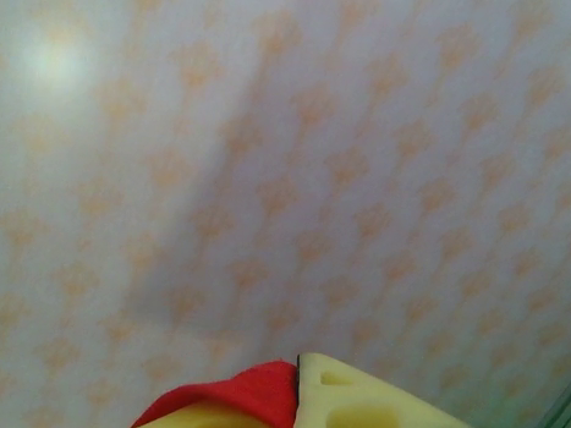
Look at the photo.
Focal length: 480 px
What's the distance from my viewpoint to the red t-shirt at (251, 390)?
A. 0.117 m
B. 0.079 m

B. 0.079 m

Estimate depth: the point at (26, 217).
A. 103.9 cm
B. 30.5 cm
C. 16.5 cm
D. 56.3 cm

D. 56.3 cm

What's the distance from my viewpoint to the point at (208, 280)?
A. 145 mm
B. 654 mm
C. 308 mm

B. 654 mm

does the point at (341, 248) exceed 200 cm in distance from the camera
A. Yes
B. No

B. No

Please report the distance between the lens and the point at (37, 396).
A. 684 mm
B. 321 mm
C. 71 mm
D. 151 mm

A. 684 mm

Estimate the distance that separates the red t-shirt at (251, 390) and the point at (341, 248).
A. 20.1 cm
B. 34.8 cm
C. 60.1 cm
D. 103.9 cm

C. 60.1 cm

